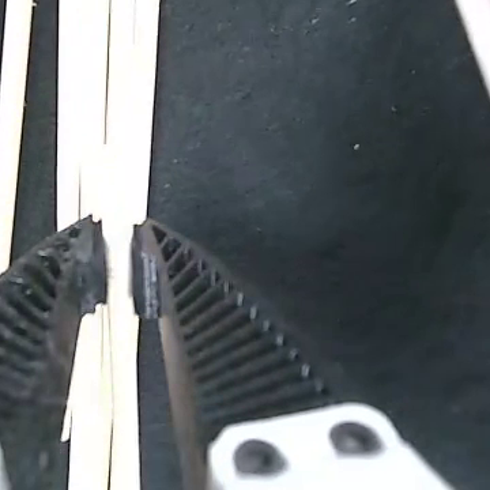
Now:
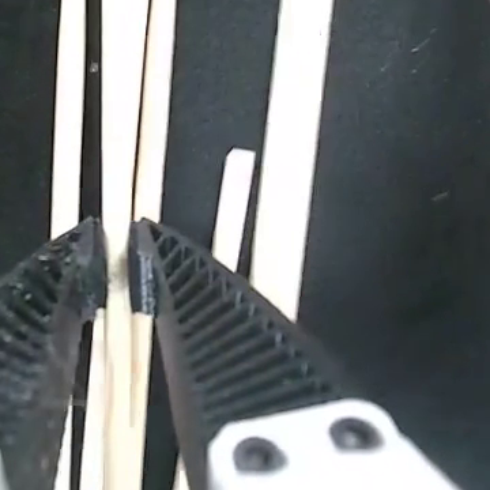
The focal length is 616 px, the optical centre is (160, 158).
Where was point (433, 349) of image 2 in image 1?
[344, 278]
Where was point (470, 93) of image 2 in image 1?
[406, 43]
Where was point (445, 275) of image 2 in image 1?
[363, 213]
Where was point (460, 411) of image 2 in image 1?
[364, 334]
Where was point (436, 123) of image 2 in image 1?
[369, 70]
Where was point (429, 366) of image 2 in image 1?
[339, 293]
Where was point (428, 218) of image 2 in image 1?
[352, 160]
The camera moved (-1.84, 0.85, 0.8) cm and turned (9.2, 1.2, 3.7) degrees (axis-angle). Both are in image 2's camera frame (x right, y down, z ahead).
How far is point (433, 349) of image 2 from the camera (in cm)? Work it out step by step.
In image 1: (344, 278)
Lens distortion: small
Without the rotation = (344, 278) rotated by (-9.2, -1.2, -3.7) degrees = (349, 371)
Disparity in x = 349 - 433 = -84 px
Pixels from centre = 349 - 160 = 189 px
Depth = (focal length · move right - pixels from centre · move ahead) / disparity = (616 · (-1.84) - 189 · 0.8) / (-84) = (-1133.44 - 151.2) / (-84) = -1284.64 / (-84) = 15.3 cm
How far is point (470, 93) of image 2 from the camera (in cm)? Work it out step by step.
In image 1: (406, 43)
Lens distortion: small
Without the rotation = (406, 43) rotated by (-9.2, -1.2, -3.7) degrees = (382, 129)
Disparity in x = 382 - 470 = -88 px
Pixels from centre = 382 - 160 = 222 px
Depth = (focal length · move right - pixels from centre · move ahead) / disparity = (616 · (-1.84) - 222 · 0.8) / (-88) = (-1133.44 - 177.6) / (-88) = -1311.04 / (-88) = 14.9 cm
